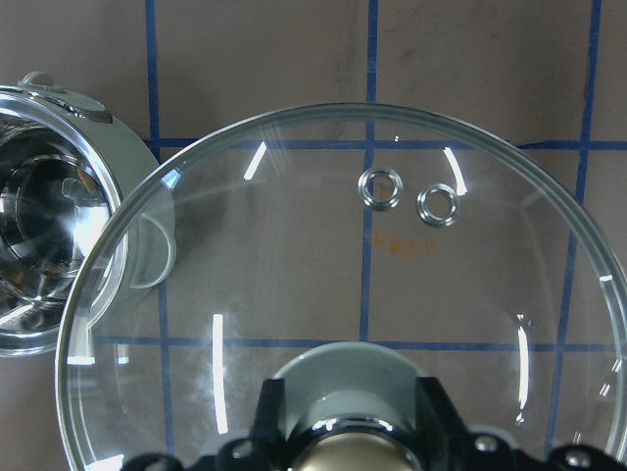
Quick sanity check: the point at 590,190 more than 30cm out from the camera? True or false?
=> True
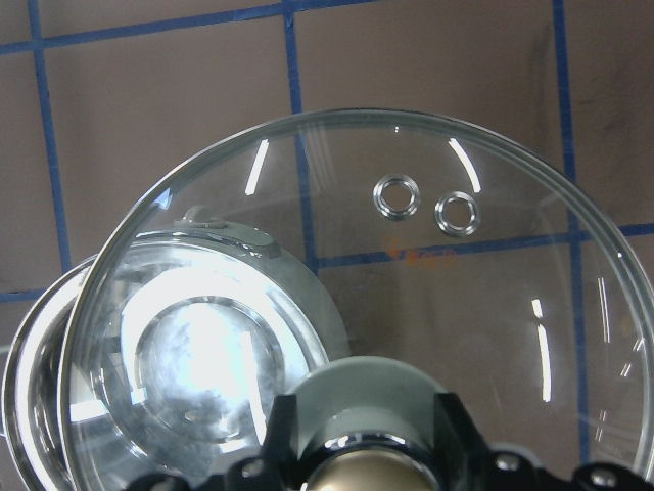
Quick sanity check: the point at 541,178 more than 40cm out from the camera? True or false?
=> False
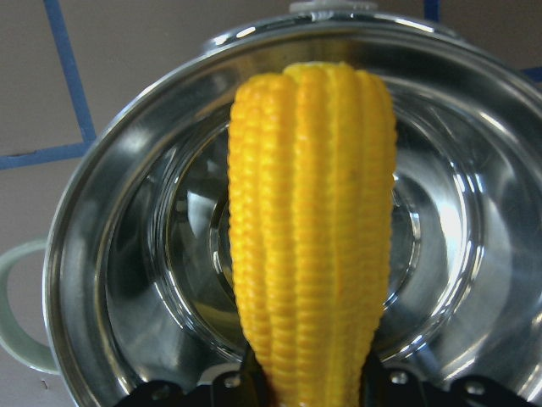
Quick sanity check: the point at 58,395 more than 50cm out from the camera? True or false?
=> False
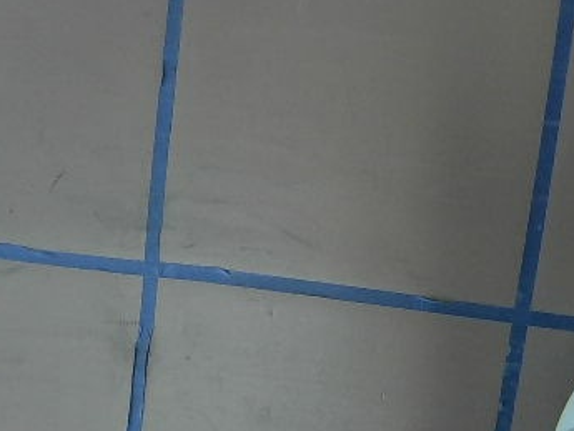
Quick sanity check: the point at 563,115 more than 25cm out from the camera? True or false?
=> True
